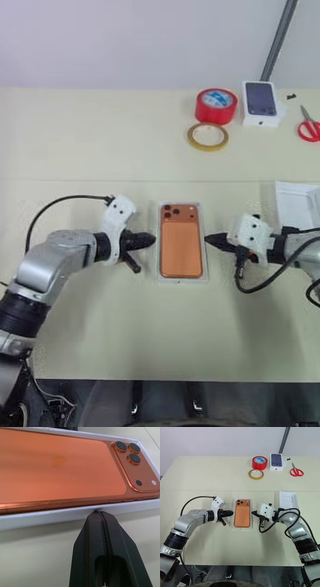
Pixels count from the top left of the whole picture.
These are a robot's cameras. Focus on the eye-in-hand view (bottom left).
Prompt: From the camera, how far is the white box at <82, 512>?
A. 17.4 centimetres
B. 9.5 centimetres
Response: B

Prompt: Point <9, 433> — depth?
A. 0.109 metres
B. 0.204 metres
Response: A

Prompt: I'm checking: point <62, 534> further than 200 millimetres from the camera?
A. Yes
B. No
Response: B

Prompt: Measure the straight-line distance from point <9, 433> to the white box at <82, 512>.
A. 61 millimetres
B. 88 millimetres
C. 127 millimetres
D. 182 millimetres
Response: B

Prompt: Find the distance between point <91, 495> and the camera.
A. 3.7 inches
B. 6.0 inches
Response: A

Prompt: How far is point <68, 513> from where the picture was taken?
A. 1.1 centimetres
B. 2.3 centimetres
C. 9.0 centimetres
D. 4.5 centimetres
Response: C

